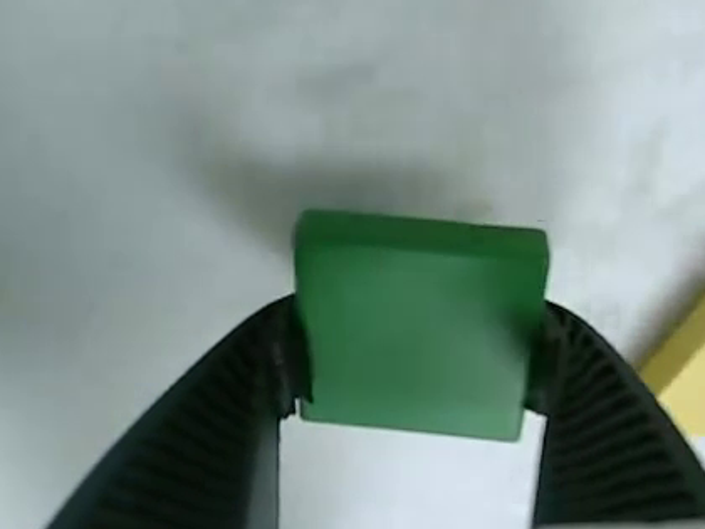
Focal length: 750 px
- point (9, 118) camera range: 12 cm
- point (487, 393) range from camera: 12 cm
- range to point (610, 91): 11 cm
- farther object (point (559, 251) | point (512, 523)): point (512, 523)
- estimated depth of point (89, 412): 15 cm
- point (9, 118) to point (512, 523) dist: 12 cm
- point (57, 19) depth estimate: 11 cm
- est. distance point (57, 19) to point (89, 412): 7 cm
